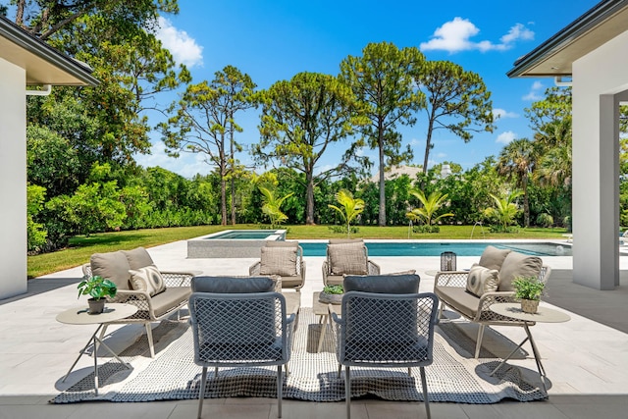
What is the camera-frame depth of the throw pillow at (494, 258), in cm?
435.5
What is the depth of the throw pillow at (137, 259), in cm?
430.1
